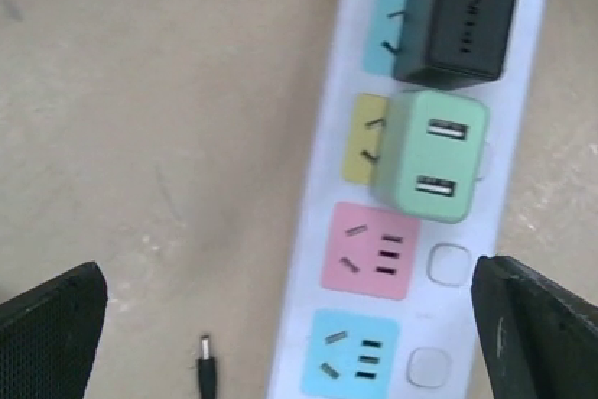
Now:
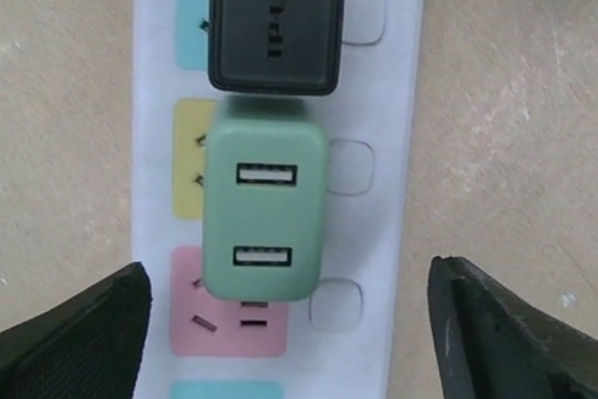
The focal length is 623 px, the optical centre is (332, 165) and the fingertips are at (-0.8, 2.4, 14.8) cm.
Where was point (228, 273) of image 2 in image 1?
[411, 195]
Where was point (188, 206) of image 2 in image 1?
[354, 172]
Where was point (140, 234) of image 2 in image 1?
[313, 190]
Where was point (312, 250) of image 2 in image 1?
[468, 187]
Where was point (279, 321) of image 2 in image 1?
[405, 272]
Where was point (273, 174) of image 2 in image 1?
[450, 131]
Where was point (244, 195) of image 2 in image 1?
[430, 141]
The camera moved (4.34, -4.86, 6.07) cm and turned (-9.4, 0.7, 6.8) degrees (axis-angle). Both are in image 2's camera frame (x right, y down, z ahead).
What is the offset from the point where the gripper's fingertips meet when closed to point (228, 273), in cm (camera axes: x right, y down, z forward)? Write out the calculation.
In image 1: (411, 195)
Lens distortion: small
Without the rotation = (411, 195) rotated by (9.4, -0.7, -6.8) degrees = (401, 84)
Disparity in y = 84 - 273 = -189 px
Pixels from centre = 84 - 165 = -81 px
Depth = (focal length * move down - pixels from centre * move ahead) / disparity = (623 * (-4.86) - (-81) * 6.07) / (-189) = (-3027.78 - (-491.67)) / (-189) = -2536.11 / (-189) = 13.4 cm
Right of the camera = (x - centre x) * depth / focal length = (228 - 332) * 13.4 / 623 = -2.2 cm
Down from the camera = (y - centre y) * depth / focal length = (273 - 165) * 13.4 / 623 = 2.3 cm
From the fingertips = (right, down, depth) - fingertips = (-2.2, 2.3, 13.4) - (-0.8, 2.4, 14.8) = (-1.4, -0.1, -1.4) cm
Between the fingers? maybe
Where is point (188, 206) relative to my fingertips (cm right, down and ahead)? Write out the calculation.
In image 1: (354, 172)
Lens distortion: small
Without the rotation = (354, 172) rotated by (9.4, -0.7, -6.8) degrees = (341, 67)
Disparity in x = 341 - 188 = 153 px
Pixels from centre = 341 - 332 = 9 px
Depth = (focal length * move right - pixels from centre * move ahead) / disparity = (623 * 4.34 - 9 * 6.07) / 153 = (2703.82 - 54.63) / 153 = 2649.19 / 153 = 17.3 cm
Right of the camera = (x - centre x) * depth / focal length = (188 - 332) * 17.3 / 623 = -4.0 cm
Down from the camera = (y - centre y) * depth / focal length = (206 - 165) * 17.3 / 623 = 1.1 cm
From the fingertips = (right, down, depth) - fingertips = (-4.0, 1.1, 17.3) - (-0.8, 2.4, 14.8) = (-3.2, -1.3, 2.5) cm
Between the fingers? no
